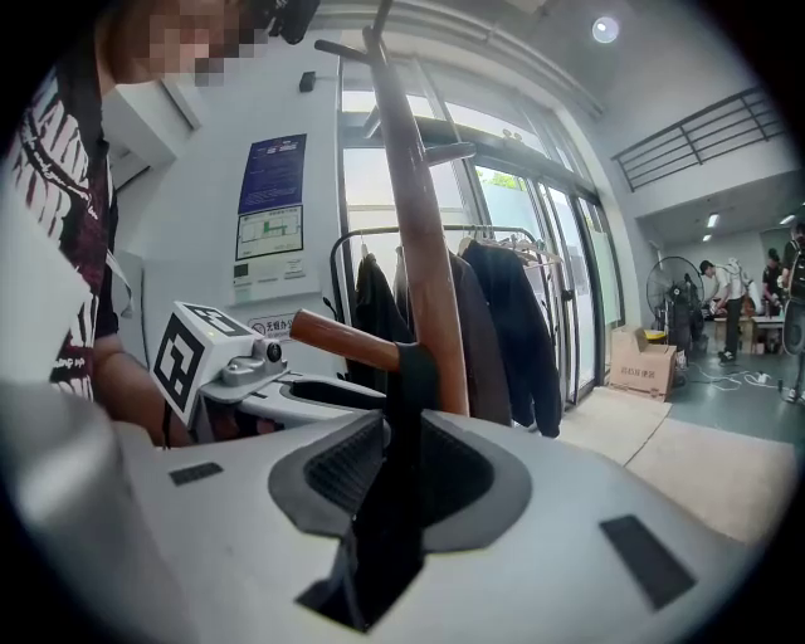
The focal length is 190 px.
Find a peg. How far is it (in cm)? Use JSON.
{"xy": [338, 336], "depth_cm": 10.1}
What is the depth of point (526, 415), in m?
0.559
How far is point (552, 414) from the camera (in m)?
0.485
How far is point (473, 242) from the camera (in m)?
0.723
